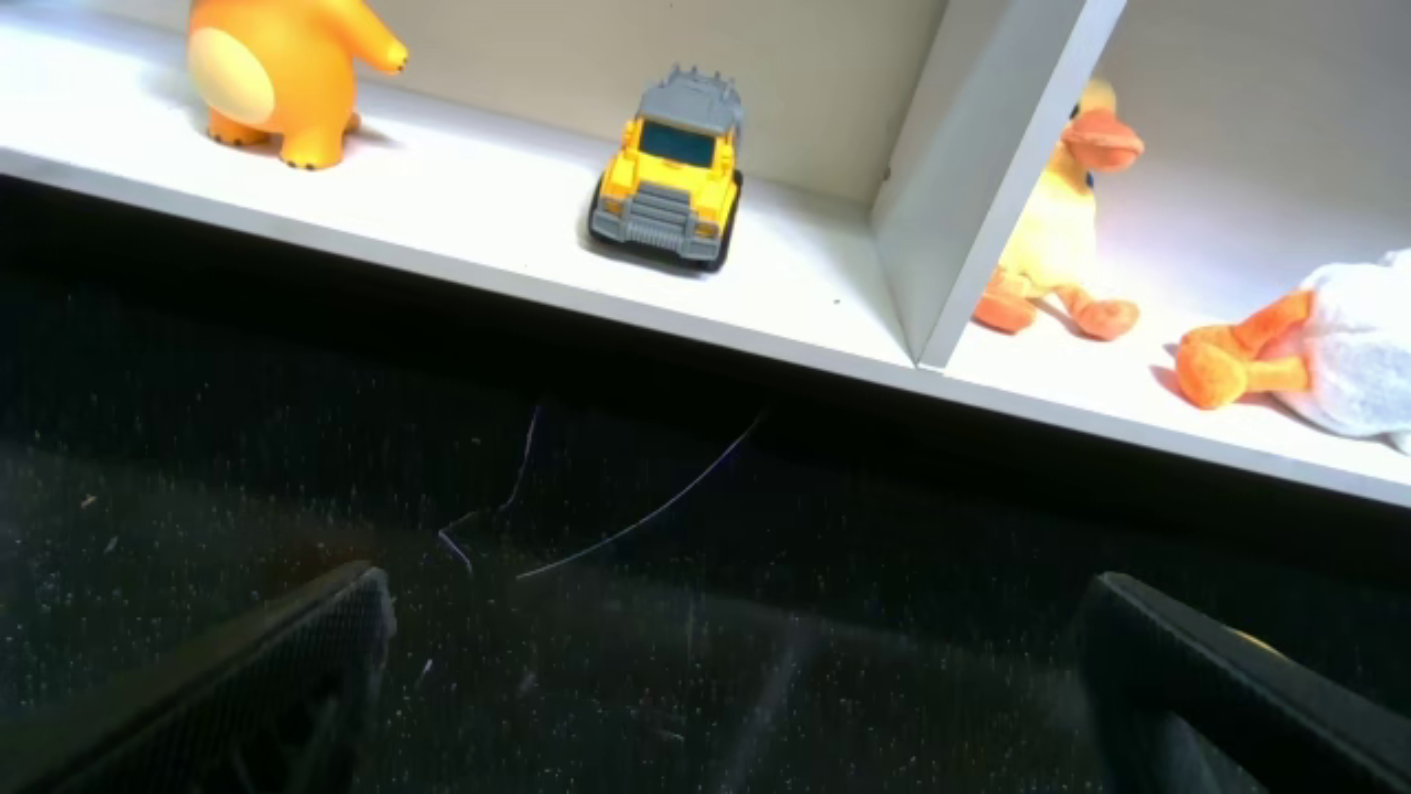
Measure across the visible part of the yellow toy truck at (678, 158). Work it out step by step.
Actual size: about 7.5 cm
Opposite edges: (655, 245), (702, 75)
Size in pixels = sqrt((702 - 655)^2 + (245 - 75)^2) = 176 px
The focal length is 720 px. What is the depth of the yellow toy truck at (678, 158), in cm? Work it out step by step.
Depth = focal length * actual size / size in pixels = 720 * 7.5 / 176 = 30.7 cm
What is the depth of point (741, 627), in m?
0.289
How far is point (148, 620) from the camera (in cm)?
23.6
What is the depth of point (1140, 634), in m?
0.085
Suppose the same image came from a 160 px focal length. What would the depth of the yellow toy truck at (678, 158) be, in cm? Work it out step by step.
Depth = focal length * actual size / size in pixels = 160 * 7.5 / 176 = 6.8 cm
